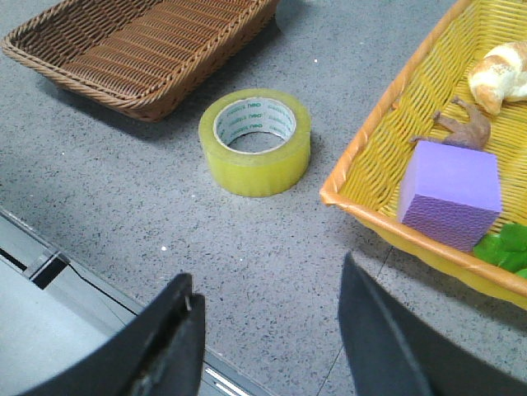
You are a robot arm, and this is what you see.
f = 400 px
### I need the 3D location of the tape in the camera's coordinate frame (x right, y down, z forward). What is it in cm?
0.1, -1.4, 37.7

